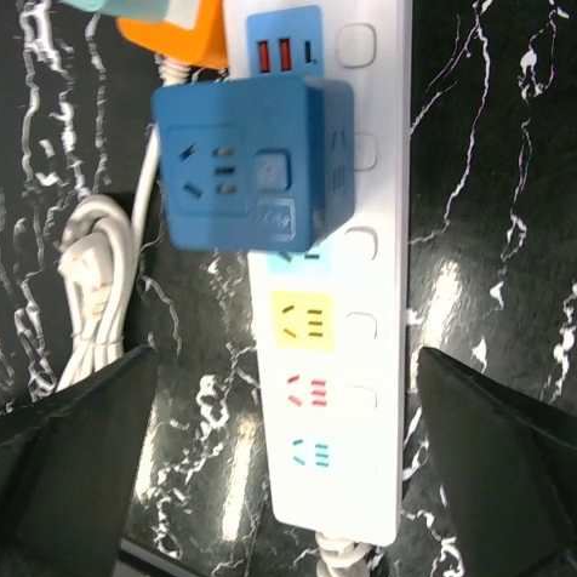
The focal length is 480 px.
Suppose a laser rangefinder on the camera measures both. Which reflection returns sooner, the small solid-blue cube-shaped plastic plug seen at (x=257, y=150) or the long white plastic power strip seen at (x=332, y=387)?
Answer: the small solid-blue cube-shaped plastic plug
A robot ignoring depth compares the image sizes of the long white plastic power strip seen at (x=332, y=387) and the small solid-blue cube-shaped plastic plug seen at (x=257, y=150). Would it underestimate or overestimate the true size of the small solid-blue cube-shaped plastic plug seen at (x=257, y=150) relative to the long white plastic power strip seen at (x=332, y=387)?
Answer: overestimate
